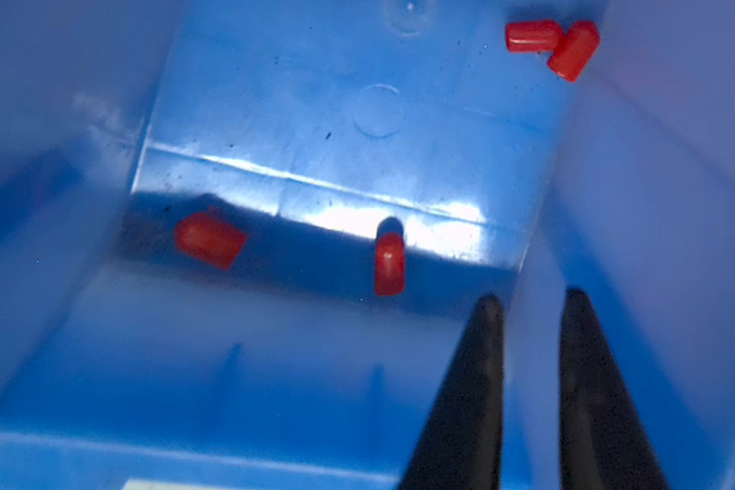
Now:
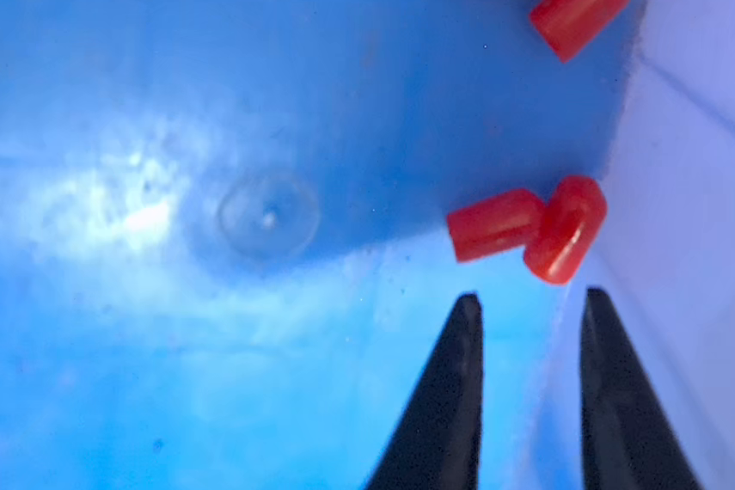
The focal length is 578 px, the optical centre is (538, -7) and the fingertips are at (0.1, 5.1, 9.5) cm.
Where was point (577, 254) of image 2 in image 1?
[581, 62]
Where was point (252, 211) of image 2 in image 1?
[402, 1]
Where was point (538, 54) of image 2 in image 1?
out of view
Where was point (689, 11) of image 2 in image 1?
out of view
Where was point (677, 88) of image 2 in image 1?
out of view
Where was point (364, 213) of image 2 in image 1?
[460, 17]
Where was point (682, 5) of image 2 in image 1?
out of view
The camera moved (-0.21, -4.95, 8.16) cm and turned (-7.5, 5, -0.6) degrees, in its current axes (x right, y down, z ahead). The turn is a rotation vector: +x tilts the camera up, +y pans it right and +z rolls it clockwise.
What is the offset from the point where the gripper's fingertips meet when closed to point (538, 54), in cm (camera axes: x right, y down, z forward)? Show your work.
In image 1: out of view, so can't triangulate
Depth ≈ 11.0 cm
Right of the camera = (x - centre x) * depth / focal length = (538 - 538) * 11.0 / 578 = 0.0 cm
Down from the camera = (y - centre y) * depth / focal length = (54 - (-7)) * 11.0 / 578 = 1.2 cm
From the fingertips = (right, down, depth) - fingertips = (0.0, 1.2, 11.0) - (0.1, 5.1, 9.5) = (-0.1, -3.9, 1.5) cm
Would the fingertips close on that exact spot? no
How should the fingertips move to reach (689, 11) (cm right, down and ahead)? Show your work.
In image 1: out of view, so can't triangulate
Depth ≈ 10.6 cm
Right of the camera = (x - centre x) * depth / focal length = (689 - 538) * 10.6 / 578 = 2.8 cm
Down from the camera = (y - centre y) * depth / focal length = (11 - (-7)) * 10.6 / 578 = 0.3 cm
From the fingertips = (right, down, depth) - fingertips = (2.8, 0.3, 10.6) - (0.1, 5.1, 9.5) = (2.7, -4.8, 1.1) cm
Would the fingertips close on that exact spot? no
